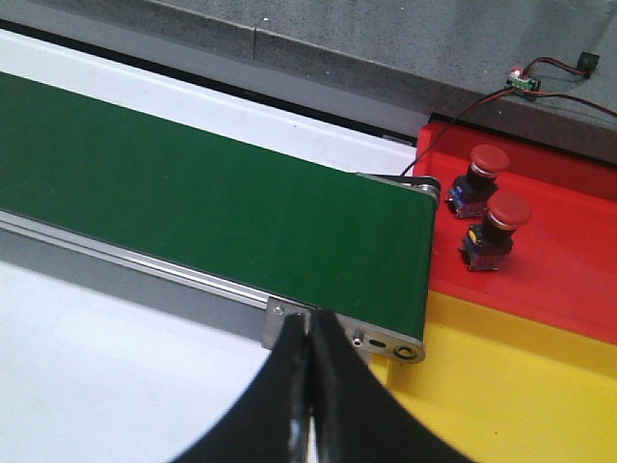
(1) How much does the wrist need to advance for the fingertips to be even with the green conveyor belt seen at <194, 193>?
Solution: The forward offset of the green conveyor belt seen at <194, 193> from the gripper's fingertips along the tool axis is 10.6 inches.
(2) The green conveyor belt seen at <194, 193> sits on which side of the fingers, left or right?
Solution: Aligning the TCP with the green conveyor belt seen at <194, 193> requires a shift to the left.
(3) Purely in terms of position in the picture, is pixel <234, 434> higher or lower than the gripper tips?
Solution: Pixel <234, 434> is lower in the picture.
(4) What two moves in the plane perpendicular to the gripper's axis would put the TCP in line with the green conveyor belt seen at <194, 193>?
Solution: The in-plane displacement from the gripper axis to the green conveyor belt seen at <194, 193> amounts to 3.7 inches left and 1.7 inches down.
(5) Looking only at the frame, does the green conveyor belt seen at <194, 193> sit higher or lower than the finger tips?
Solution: In the frame, the green conveyor belt seen at <194, 193> appears higher than the finger tips.
